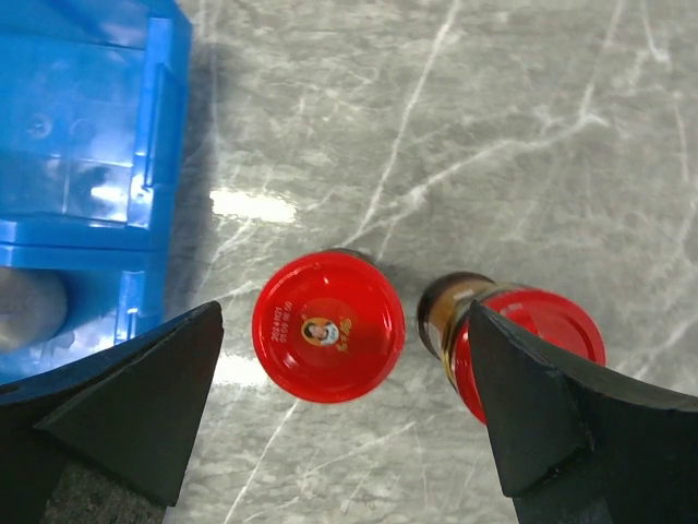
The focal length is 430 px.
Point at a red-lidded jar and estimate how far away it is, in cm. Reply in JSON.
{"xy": [328, 319], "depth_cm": 18.1}
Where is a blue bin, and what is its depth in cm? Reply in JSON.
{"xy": [95, 70], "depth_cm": 30.7}
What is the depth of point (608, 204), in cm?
31.6
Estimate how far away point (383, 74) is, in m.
0.311
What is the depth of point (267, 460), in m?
0.323
